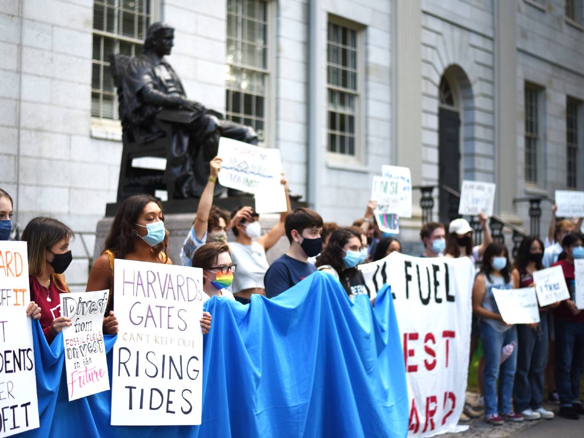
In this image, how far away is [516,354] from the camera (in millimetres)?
7532

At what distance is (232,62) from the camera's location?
43.5ft

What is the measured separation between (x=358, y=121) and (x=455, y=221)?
7384 millimetres

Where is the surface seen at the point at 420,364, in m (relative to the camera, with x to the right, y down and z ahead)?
(1.08, 1.23, 6.45)

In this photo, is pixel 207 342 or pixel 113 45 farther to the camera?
pixel 113 45

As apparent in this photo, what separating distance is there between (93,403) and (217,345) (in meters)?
0.87

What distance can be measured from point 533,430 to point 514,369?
601mm

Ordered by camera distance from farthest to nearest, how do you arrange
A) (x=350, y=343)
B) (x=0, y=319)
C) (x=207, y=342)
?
(x=350, y=343) → (x=207, y=342) → (x=0, y=319)

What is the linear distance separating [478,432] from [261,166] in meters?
3.13

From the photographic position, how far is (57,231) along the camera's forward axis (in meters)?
3.91

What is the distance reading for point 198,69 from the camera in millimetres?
12300

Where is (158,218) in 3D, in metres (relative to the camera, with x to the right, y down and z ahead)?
(-0.81, 0.00, 4.56)

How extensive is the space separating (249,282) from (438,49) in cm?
1232

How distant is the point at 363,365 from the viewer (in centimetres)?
539

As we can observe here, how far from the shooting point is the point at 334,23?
15.3 meters

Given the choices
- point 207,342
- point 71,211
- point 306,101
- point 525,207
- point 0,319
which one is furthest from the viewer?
point 525,207

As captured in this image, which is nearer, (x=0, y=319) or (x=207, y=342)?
(x=0, y=319)

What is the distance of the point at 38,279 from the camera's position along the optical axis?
392 centimetres

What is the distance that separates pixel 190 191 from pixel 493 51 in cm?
1308

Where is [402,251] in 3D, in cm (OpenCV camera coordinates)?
(186, 55, 1285)

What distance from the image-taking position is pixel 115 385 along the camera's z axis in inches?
153

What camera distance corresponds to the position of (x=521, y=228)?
775 inches

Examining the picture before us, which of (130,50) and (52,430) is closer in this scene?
(52,430)
